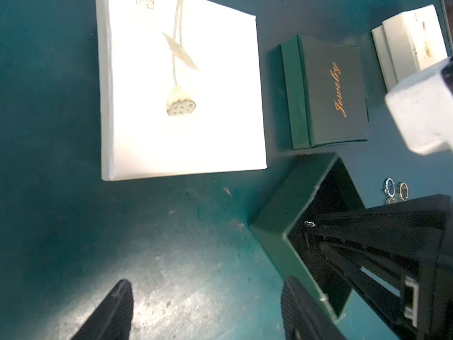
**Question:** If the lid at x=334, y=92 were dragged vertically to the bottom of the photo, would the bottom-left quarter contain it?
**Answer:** No.

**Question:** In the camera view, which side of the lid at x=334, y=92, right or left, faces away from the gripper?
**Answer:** Right.

